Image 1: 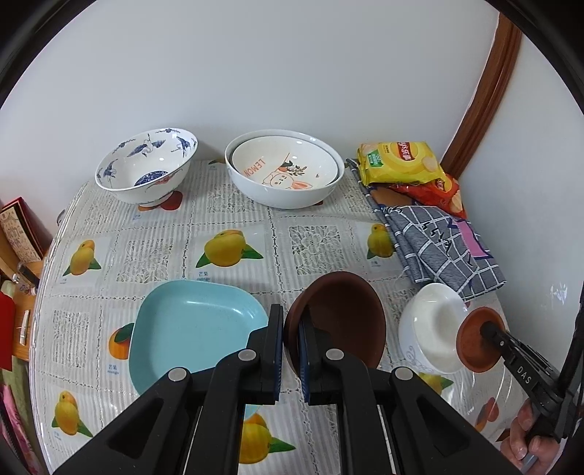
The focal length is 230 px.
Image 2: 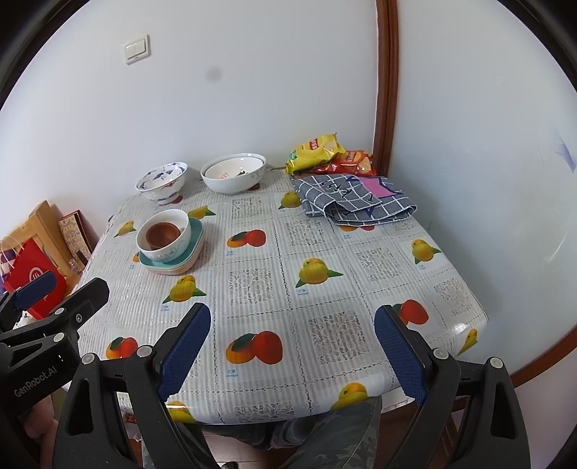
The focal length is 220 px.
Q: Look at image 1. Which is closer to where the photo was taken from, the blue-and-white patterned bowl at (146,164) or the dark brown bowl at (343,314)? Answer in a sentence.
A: Between the blue-and-white patterned bowl at (146,164) and the dark brown bowl at (343,314), the lens is nearest to the dark brown bowl.
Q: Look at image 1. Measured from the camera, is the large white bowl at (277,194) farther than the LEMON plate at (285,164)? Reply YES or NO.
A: NO
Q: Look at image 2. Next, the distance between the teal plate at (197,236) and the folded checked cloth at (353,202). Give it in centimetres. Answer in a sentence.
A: Between the teal plate at (197,236) and the folded checked cloth at (353,202), the distance is 35.6 centimeters.
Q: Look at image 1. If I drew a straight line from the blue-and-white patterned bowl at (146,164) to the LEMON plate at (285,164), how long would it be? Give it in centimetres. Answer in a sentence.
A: A string stretched from the blue-and-white patterned bowl at (146,164) to the LEMON plate at (285,164) would measure 26.9 centimeters.
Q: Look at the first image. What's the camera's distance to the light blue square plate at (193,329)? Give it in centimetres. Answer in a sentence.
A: The camera's distance to the light blue square plate at (193,329) comes out to 21.7 centimeters.
